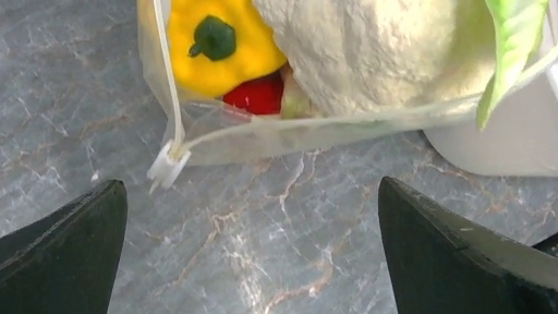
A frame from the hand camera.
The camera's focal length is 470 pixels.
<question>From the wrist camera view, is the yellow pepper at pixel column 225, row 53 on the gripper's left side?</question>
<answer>yes</answer>
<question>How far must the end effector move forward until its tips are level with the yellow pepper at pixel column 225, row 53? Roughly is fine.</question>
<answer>3 in</answer>
